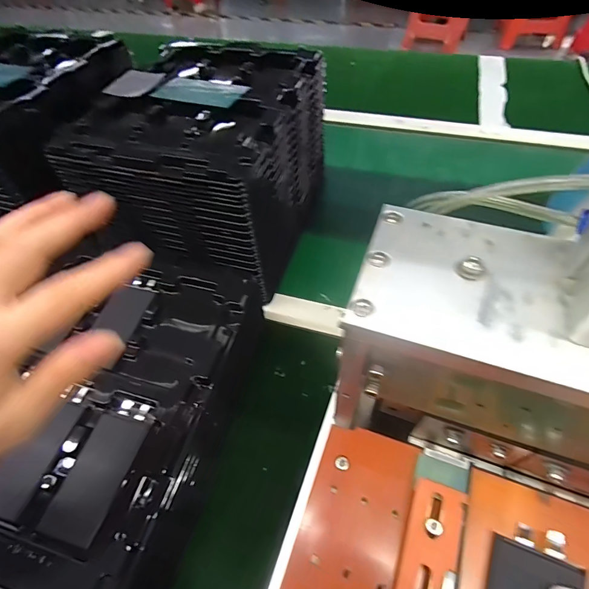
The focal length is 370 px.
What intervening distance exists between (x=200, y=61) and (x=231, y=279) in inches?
11.73

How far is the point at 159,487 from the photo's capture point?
267mm

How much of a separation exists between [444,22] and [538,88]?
6.581 ft

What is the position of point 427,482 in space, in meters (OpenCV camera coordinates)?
(0.083, 0.116, 0.231)

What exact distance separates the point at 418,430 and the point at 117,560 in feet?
0.702

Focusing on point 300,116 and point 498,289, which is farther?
point 300,116

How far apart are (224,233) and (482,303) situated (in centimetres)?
27.5

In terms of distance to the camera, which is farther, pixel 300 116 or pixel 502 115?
pixel 502 115

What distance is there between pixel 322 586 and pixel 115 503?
5.90 inches

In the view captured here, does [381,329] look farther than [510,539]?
No

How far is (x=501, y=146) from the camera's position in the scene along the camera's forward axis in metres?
0.587

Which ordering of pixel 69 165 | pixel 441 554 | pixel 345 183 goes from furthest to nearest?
pixel 345 183, pixel 69 165, pixel 441 554

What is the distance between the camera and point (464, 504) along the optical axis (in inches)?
8.76

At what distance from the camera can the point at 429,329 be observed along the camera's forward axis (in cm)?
15.9

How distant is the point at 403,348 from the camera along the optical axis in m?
0.163

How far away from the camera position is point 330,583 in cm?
21.8

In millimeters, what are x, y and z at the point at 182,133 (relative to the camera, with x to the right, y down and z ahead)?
(-109, -157, 363)

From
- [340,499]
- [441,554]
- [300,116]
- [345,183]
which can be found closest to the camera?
[441,554]

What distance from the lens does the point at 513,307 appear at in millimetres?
161

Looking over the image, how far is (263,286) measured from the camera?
0.437 m

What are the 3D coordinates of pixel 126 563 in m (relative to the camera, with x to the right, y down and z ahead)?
(-0.109, 0.174, 0.241)

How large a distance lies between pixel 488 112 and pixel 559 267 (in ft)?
2.108

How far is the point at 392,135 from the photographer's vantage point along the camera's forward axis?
0.613 m
